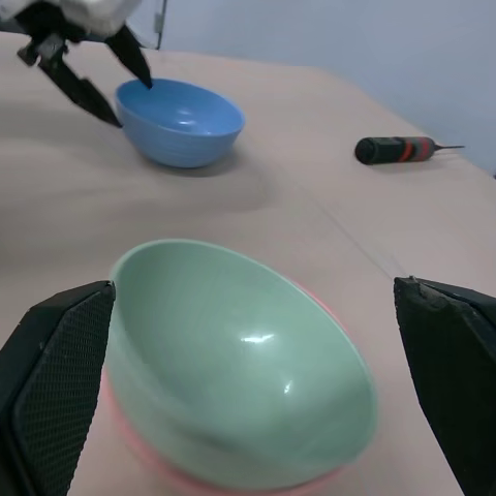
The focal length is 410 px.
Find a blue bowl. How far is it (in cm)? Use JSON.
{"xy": [190, 140], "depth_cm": 36.1}
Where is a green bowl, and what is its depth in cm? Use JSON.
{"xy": [237, 376], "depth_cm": 22.8}
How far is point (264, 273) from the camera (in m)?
0.240
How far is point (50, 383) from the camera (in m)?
0.066
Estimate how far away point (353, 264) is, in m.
0.369
